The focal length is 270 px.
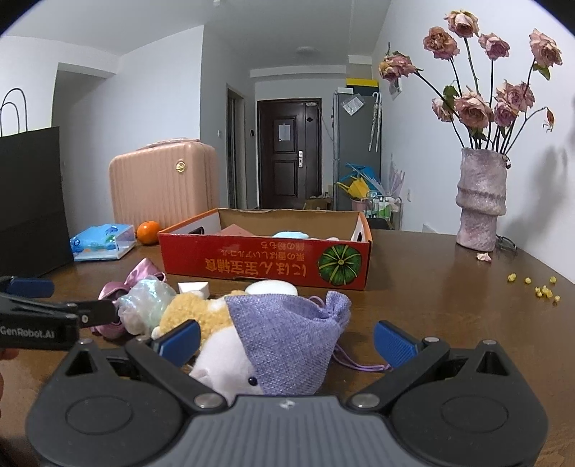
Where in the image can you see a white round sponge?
[271, 287]

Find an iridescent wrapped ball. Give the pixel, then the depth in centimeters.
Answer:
(146, 302), 23.4 centimeters

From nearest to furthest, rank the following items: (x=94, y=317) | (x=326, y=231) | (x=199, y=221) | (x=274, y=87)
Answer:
1. (x=94, y=317)
2. (x=199, y=221)
3. (x=326, y=231)
4. (x=274, y=87)

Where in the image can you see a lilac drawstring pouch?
(288,338)

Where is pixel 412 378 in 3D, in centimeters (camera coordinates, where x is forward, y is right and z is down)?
(6.4, 3.5, 3.4)

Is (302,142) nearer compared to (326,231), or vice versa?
(326,231)

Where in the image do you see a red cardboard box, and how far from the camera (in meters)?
(266, 264), 0.373 meters

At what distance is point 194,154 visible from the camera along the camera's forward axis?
22.50 inches

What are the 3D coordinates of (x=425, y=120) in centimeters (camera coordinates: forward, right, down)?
(132.0, 84.1, -84.9)

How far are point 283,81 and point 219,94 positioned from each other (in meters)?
1.80

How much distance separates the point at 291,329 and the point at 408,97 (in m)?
2.08

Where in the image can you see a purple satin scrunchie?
[137,280]

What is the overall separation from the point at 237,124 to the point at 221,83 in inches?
36.42

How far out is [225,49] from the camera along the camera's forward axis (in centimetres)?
273.8

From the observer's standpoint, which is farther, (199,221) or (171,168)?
(171,168)

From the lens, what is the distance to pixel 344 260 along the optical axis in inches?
13.67

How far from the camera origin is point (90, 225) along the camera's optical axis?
10.416 ft

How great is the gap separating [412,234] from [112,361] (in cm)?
70.2

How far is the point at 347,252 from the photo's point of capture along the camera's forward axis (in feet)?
1.12

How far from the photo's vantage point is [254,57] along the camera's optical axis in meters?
3.30

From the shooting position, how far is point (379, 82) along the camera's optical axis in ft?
8.16

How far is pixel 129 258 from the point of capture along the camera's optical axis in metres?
0.50
